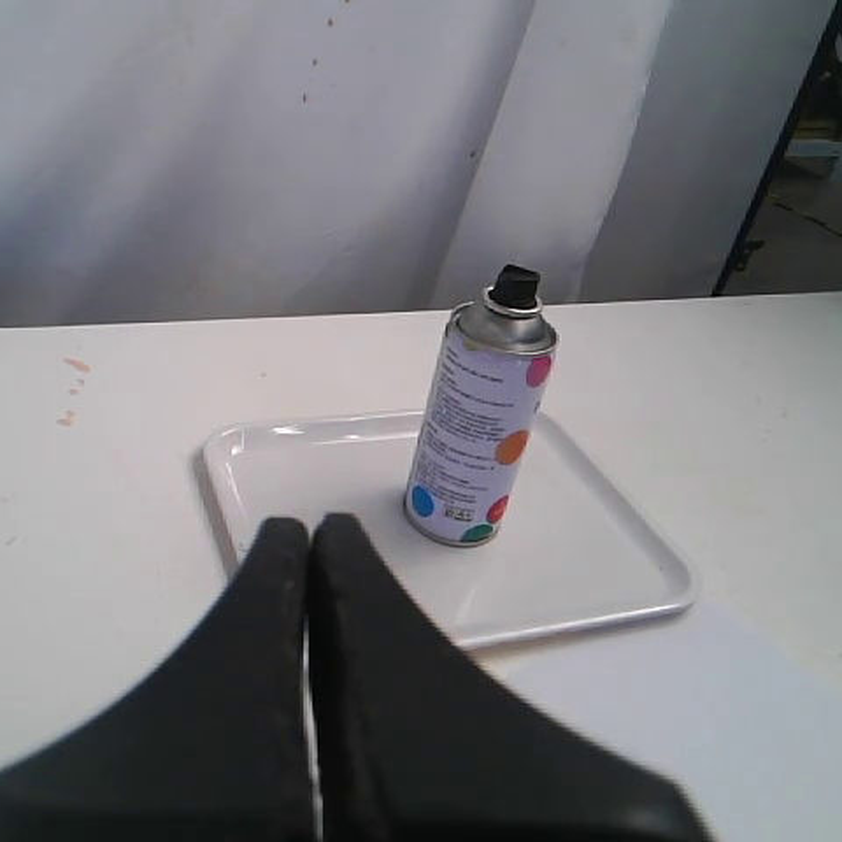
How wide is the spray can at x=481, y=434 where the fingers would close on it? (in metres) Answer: About 0.061 metres, judging by the image.
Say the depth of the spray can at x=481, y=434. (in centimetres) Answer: Maybe 48.7 centimetres.
